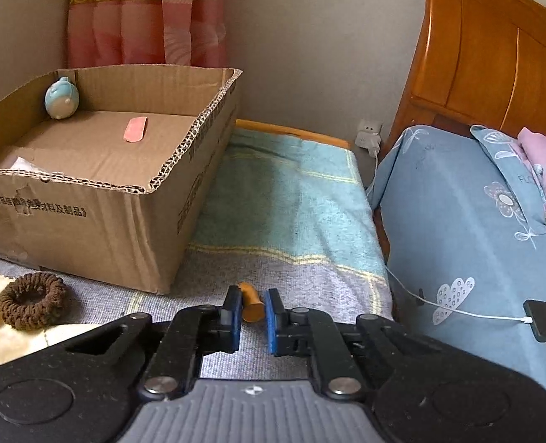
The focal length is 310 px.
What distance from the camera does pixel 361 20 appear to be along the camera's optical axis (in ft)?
2.721

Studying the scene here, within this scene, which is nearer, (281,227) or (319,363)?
(319,363)

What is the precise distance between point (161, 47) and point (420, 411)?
726 mm

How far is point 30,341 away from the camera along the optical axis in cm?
12.6

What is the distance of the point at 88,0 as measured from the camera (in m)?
0.462

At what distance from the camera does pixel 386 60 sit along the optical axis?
0.909m

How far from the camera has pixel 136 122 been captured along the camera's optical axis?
12.29 inches

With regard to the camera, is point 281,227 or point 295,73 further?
point 295,73

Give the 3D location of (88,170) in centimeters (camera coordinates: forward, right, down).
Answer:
(22.9, -15.7, -4.4)

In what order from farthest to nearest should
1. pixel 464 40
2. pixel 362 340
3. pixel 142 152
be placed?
1. pixel 464 40
2. pixel 142 152
3. pixel 362 340

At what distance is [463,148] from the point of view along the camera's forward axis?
0.773 metres

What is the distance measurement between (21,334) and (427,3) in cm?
109.1

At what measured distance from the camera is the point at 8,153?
0.232 m

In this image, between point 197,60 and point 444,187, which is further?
point 197,60

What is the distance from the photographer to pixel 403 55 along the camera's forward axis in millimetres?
889

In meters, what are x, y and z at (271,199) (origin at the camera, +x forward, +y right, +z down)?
(0.261, -0.002, -0.019)

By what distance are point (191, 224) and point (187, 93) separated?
0.654 feet

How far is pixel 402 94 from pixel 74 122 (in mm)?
949

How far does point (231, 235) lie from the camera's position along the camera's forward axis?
0.222m

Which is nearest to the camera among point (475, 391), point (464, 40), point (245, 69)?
point (475, 391)

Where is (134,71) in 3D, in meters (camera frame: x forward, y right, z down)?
(0.310, -0.161, -0.178)

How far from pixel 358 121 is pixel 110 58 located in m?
0.853

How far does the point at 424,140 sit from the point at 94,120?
2.587 ft
